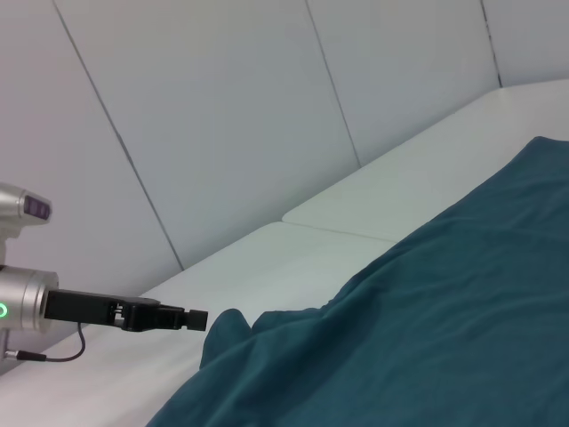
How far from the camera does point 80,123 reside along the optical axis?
78.0 cm

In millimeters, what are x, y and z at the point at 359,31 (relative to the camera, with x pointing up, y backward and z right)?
(337, -991, 128)

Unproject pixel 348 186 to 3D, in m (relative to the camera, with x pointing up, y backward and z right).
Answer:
(0.051, -0.926, 0.101)

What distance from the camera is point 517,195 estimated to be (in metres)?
0.63

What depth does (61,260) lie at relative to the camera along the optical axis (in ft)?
2.60

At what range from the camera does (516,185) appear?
65.5cm

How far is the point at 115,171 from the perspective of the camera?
81.4cm

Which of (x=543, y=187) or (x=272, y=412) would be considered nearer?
(x=272, y=412)

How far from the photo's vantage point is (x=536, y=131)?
0.83m

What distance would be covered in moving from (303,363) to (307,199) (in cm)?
54.7

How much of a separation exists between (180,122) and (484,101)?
0.62 metres

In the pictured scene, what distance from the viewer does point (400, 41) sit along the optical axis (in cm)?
103.7

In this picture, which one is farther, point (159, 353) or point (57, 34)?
point (57, 34)

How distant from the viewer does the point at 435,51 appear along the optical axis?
107.7 centimetres

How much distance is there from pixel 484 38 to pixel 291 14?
44.7 centimetres

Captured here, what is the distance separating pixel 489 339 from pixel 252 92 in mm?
613

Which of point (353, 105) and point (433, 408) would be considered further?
point (353, 105)

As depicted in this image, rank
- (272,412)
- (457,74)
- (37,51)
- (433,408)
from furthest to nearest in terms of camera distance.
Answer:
(457,74) → (37,51) → (272,412) → (433,408)

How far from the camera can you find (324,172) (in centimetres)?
100.2

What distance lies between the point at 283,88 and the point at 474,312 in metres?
0.59

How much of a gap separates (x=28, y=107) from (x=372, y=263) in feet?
1.68

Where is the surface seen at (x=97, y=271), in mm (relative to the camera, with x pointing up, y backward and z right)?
(-84, -820, -290)

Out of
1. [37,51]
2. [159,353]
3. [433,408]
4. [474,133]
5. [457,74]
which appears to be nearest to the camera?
[433,408]
